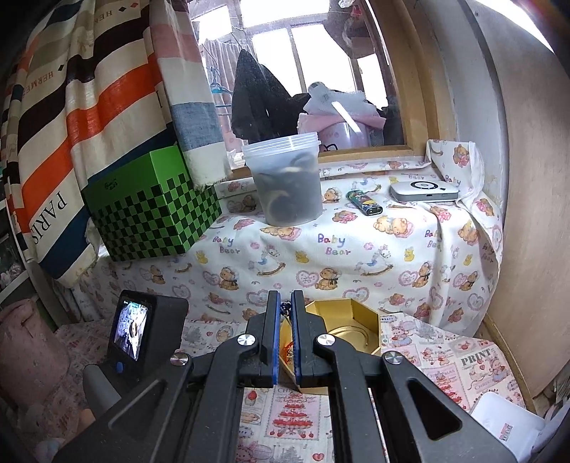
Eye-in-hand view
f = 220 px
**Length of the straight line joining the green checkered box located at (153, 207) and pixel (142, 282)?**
0.177 m

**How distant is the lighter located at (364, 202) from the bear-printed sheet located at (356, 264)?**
0.078 m

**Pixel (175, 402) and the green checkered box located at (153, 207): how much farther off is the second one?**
0.183 m

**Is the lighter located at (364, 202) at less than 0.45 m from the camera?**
yes

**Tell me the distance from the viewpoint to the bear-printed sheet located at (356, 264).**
0.247 m

